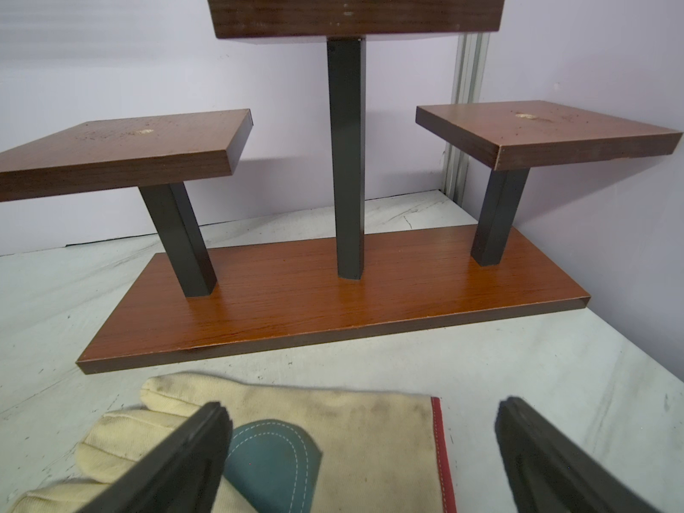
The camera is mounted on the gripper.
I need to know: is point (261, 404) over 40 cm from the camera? No.
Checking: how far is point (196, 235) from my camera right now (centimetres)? About 28.1 cm.
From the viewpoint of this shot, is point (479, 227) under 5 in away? No.
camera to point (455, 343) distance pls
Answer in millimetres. About 257 mm.
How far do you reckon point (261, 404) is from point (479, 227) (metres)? About 0.262 m.
